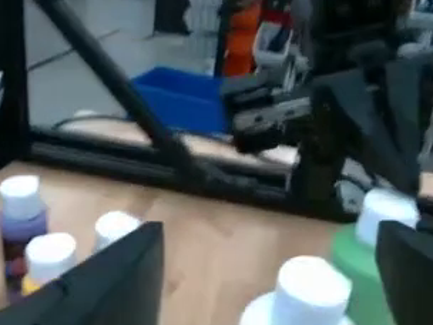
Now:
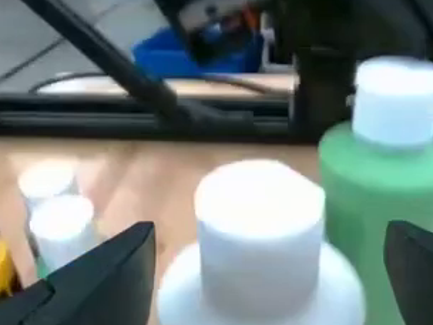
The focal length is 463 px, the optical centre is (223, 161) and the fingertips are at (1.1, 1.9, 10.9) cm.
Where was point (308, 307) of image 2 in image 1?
out of view
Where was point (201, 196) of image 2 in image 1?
[282, 274]
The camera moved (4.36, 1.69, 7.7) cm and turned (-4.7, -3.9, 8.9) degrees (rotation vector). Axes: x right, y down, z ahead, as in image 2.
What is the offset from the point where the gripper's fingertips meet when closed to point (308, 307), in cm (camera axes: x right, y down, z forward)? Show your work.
In image 1: out of view, so can't triangulate
Depth ~ 9.9 cm
Right of the camera = (x - centre x) * depth / focal length = (308 - 223) * 9.9 / 463 = 1.8 cm
Down from the camera = (y - centre y) * depth / focal length = (307 - 161) * 9.9 / 463 = 3.1 cm
Offset = (right, down, depth) - fingertips = (1.8, 3.1, 9.9) - (1.1, 1.9, 10.9) = (0.7, 1.2, -1.0) cm
Between the fingers? yes
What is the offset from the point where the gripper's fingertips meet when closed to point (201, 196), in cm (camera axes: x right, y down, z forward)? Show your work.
In image 1: (282, 274)
Lens distortion: small
Without the rotation = (282, 274) rotated by (4.7, 3.9, -8.9) degrees = (327, 223)
Shift in x = 327 - 201 = 126 px
Pixels from centre = 327 - 223 = 104 px
Depth = (focal length * move right - pixels from centre * move ahead) / shift = (463 * 4.36 - 104 * 7.7) / 126 = (2018.68 - 800.8) / 126 = 1217.88 / 126 = 9.7 cm
Right of the camera = (x - centre x) * depth / focal length = (201 - 223) * 9.7 / 463 = -0.5 cm
Down from the camera = (y - centre y) * depth / focal length = (196 - 161) * 9.7 / 463 = 0.7 cm
Offset = (right, down, depth) - fingertips = (-0.5, 0.7, 9.7) - (1.1, 1.9, 10.9) = (-1.6, -1.2, -1.2) cm
Between the fingers? maybe
